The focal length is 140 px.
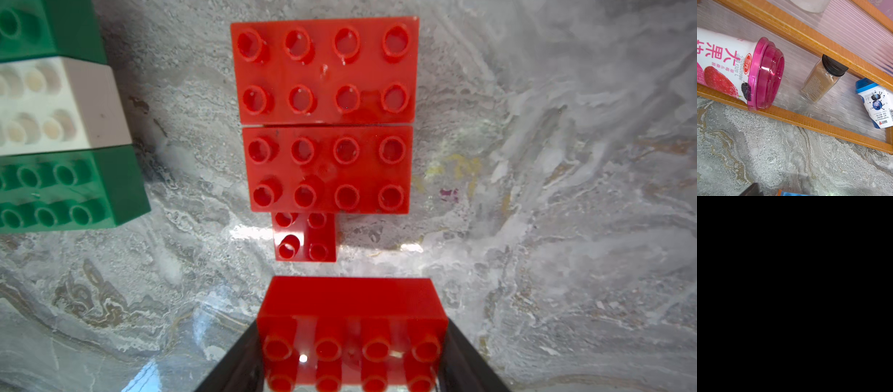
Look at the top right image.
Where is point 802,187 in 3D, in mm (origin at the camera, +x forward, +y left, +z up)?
(246, -13, -146)

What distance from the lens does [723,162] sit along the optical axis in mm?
237

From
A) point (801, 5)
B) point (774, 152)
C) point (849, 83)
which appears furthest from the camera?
point (849, 83)

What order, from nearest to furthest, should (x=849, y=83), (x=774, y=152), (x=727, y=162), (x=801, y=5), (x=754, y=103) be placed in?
1. (x=801, y=5)
2. (x=754, y=103)
3. (x=727, y=162)
4. (x=774, y=152)
5. (x=849, y=83)

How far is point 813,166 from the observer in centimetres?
26.4

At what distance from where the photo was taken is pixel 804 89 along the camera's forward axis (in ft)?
0.926

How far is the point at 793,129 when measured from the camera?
11.06 inches

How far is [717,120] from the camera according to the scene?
257 mm

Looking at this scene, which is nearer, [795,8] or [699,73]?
[795,8]

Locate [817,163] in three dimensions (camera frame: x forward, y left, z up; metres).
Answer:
(0.268, -0.045, -0.119)

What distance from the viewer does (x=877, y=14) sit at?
22.9 centimetres

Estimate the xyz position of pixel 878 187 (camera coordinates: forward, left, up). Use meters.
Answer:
(0.280, -0.185, -0.191)

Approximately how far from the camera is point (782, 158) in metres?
0.257

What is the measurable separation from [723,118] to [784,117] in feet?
0.296

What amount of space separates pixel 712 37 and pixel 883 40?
0.242 metres

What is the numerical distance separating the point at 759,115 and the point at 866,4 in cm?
25.4

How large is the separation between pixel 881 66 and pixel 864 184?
0.773 ft

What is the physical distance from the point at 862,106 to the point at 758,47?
277mm

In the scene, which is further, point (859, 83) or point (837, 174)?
point (859, 83)

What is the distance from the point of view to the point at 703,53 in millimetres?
204

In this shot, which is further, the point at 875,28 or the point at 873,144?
the point at 873,144

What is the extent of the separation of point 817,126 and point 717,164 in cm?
15.7

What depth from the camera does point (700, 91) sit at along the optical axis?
241mm
